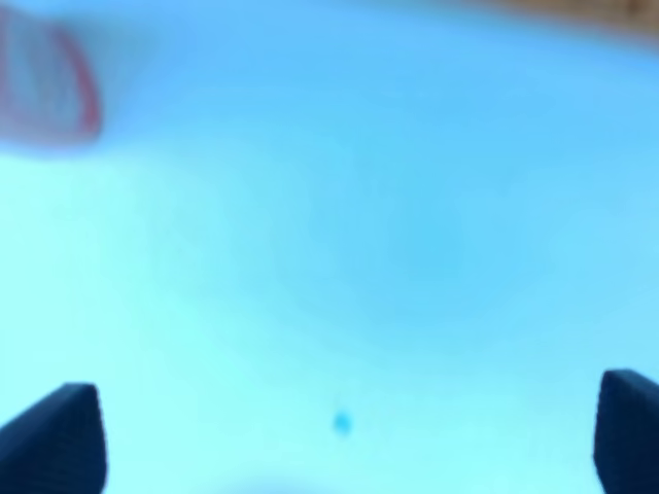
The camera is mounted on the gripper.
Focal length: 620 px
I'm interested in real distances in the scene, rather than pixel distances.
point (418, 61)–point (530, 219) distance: 0.077 m
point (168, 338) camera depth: 0.252 m
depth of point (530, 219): 0.248 m
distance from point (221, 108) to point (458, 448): 0.167 m
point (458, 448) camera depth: 0.254 m
